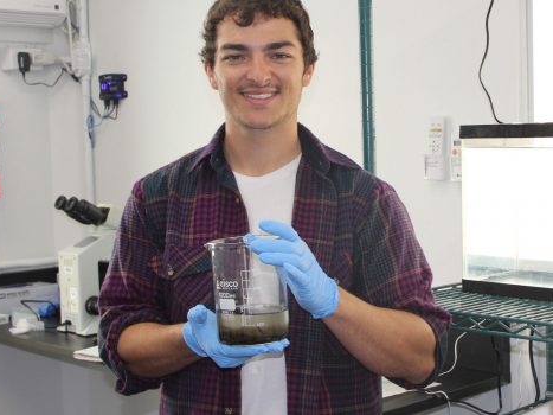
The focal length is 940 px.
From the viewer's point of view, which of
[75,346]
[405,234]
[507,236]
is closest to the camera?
[405,234]

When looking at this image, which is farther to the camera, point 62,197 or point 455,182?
point 62,197

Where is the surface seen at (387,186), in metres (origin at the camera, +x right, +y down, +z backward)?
(0.20, -0.04, -1.70)

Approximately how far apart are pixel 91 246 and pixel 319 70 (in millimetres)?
988

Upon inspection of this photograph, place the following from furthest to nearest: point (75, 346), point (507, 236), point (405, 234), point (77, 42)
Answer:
point (77, 42) → point (75, 346) → point (507, 236) → point (405, 234)

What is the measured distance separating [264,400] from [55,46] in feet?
8.83

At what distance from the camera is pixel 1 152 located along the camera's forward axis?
12.6ft

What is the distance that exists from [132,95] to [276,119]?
7.27 ft

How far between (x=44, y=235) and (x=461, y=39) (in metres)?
2.21

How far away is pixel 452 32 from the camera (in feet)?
8.07

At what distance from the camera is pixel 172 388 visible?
1.70m

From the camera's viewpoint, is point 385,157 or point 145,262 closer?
point 145,262

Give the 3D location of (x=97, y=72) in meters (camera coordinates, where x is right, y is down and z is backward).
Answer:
(-0.72, -0.54, -3.89)

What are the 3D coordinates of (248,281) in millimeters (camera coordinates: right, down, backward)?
(-42, 111, -1428)

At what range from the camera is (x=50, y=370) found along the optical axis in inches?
158

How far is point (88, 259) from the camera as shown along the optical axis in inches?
127

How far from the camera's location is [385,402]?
2128 millimetres

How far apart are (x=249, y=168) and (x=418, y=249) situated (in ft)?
1.11

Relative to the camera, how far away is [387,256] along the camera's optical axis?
5.32 feet

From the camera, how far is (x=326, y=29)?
9.60 ft

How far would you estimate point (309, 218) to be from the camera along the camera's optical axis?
1.65 m

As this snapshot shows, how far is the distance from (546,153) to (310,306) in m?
0.73

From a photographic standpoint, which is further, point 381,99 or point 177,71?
point 177,71
